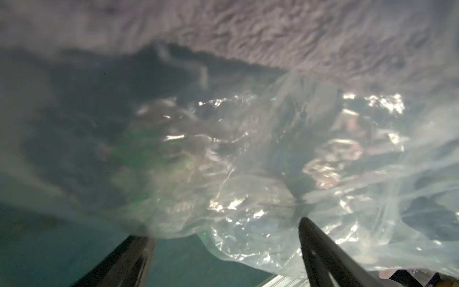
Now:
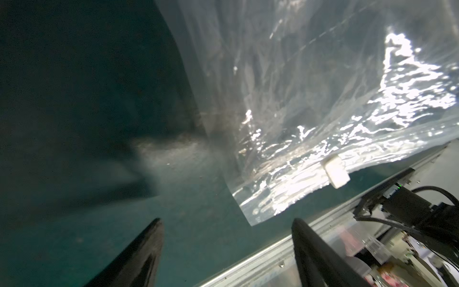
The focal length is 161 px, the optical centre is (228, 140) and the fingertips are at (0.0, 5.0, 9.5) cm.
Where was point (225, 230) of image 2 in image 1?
[209, 272]
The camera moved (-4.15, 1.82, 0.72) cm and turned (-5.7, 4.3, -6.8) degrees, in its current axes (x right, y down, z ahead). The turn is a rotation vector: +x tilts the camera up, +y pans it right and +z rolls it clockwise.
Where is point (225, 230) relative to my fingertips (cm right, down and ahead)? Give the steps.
Match in image 1: (209, 272)
Lens distortion: small
With the camera's turn undone = (209, 272) rotated by (5.7, -4.3, 6.8) degrees = (185, 245)
Shift in x = 185 − 225 = -40 px
Pixels from centre = 185 − 228 = -43 px
Depth = (focal length × move right − pixels from centre × move ahead) / shift = (161 × (-4.15) − (-43) × 0.72) / (-40) = (-668.15 − (-30.96)) / (-40) = -637.19 / (-40) = 15.9 cm
Right of the camera ≈ -0.2 cm
Down from the camera ≈ 8.3 cm
Offset = (right, down, depth) − fingertips = (-0.2, 8.3, 15.9) − (0.0, 5.0, 9.5) = (-0.2, 3.3, 6.4) cm
Would closing now pinch that exact spot? no
